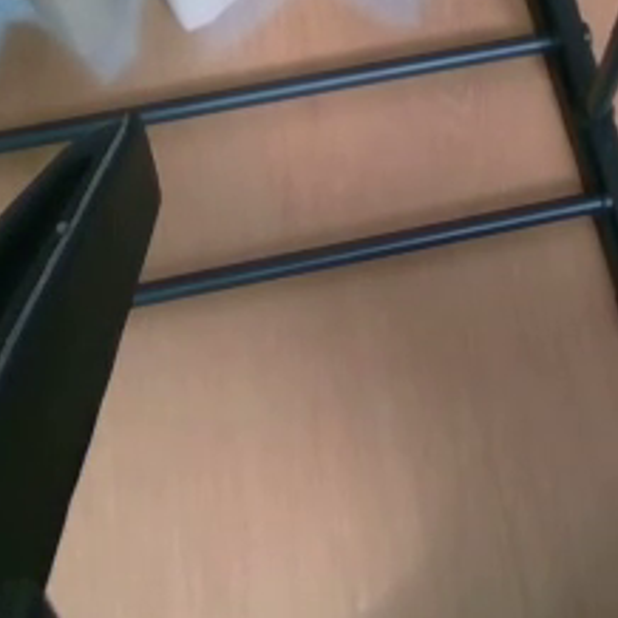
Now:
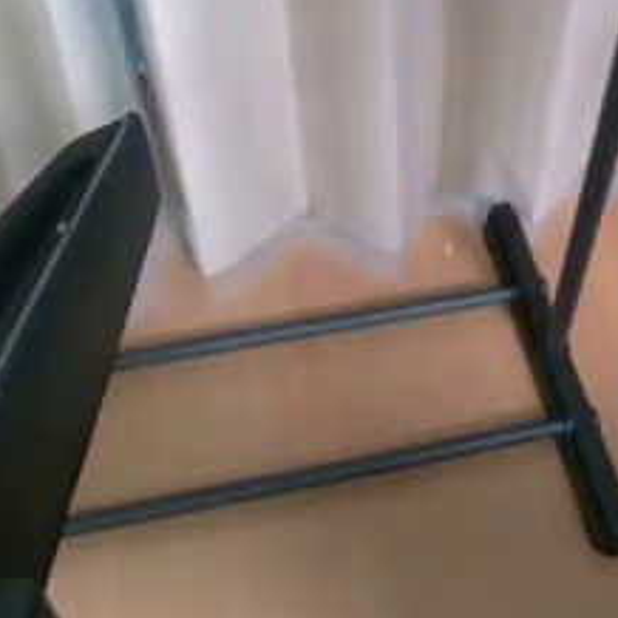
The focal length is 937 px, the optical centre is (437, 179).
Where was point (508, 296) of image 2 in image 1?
[544, 46]
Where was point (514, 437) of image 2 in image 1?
[546, 216]
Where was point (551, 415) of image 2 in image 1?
[588, 190]
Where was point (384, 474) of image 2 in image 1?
[399, 254]
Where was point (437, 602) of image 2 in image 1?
[457, 393]
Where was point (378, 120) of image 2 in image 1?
out of view
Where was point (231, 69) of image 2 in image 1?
out of view
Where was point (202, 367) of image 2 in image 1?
[191, 129]
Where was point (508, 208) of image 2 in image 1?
out of view
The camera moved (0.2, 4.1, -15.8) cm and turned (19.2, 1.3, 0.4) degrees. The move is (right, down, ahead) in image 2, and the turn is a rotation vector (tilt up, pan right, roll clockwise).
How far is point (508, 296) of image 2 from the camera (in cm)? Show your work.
In image 1: (544, 46)
Lens distortion: small
Corrected for the turn = (544, 46) rotated by (-19.2, -1.3, -0.4) degrees = (523, 362)
Disparity in y = 362 - 296 = 66 px
Pixels from centre = 362 - 179 = 183 px
Depth = (focal length * move down - pixels from centre * move ahead) / disparity = (937 * 4.1 - 183 * (-15.8)) / 66 = (3841.7 - (-2891.4)) / 66 = 6733.1 / 66 = 102.0 cm
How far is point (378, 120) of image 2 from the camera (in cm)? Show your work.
In image 1: out of view, so can't triangulate
Depth by eye: about 89.0 cm
